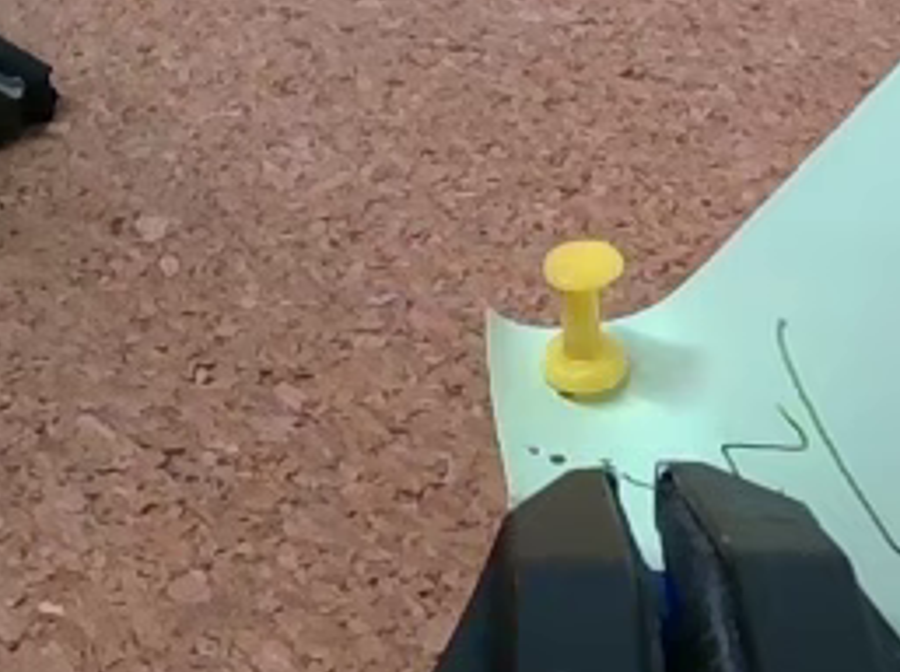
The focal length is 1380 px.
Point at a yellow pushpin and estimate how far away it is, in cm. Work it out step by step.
Pixel: (583, 369)
Edge pixels: (582, 242), (587, 396)
Apparent size = sqrt((587 - 582)^2 + (396 - 242)^2) = 154 px
True size ≈ 1.4 cm
Depth = focal length * true size / apparent size = 1380 * 1.4 / 154 = 12.5 cm
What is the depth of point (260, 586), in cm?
11.1
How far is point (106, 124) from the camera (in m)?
0.159
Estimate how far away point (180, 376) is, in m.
0.129
